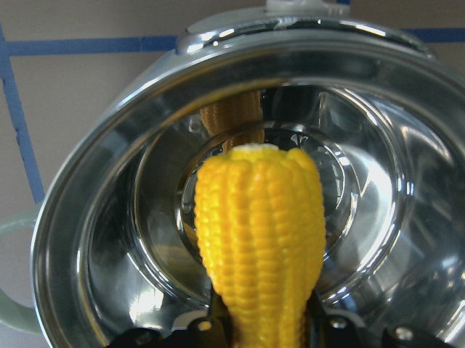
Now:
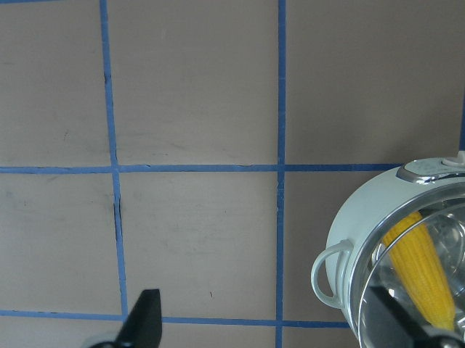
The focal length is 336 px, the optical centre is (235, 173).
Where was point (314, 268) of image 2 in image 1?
out of view
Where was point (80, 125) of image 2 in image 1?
out of view
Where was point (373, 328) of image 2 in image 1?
on the gripper
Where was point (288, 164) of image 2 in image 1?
[16, 41]
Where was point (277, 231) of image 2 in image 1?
[29, 170]
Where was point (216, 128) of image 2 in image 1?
out of view
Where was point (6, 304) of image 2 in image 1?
out of view
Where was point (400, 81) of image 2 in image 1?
out of view
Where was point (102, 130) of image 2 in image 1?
out of view
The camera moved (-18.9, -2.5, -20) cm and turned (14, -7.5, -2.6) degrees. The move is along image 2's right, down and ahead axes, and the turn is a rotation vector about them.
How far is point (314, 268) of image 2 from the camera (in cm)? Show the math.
In image 1: out of view, so can't triangulate
Estimated depth ≈ 35.9 cm
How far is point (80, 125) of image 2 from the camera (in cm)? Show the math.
In image 1: out of view, so can't triangulate
Estimated depth ≈ 47.9 cm
